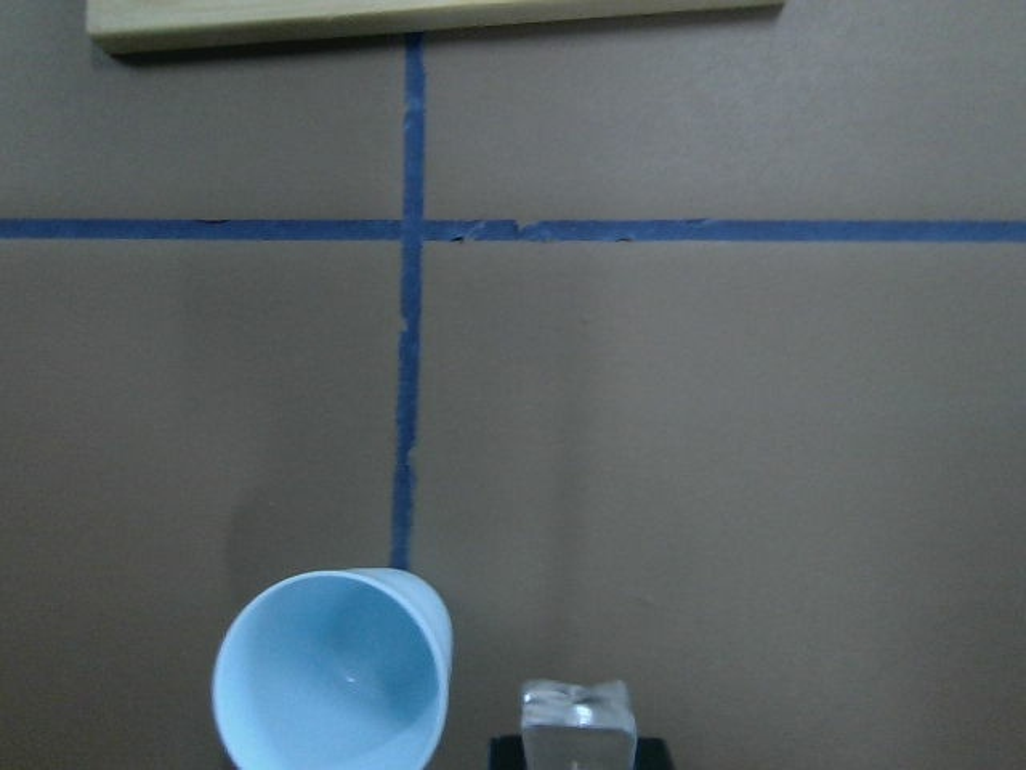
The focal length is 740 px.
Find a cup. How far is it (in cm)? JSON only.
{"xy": [332, 669], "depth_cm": 31.6}
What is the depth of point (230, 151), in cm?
35.3
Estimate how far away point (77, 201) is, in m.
0.354
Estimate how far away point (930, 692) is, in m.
0.309
